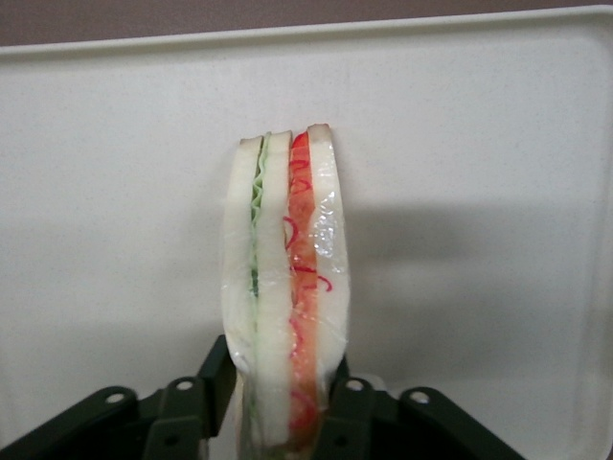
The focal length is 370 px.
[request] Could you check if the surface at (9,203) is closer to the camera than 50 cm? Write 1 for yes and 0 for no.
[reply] 1
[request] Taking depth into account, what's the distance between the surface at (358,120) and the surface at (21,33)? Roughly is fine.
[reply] 17 cm
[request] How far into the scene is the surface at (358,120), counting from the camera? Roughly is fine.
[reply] 19 cm
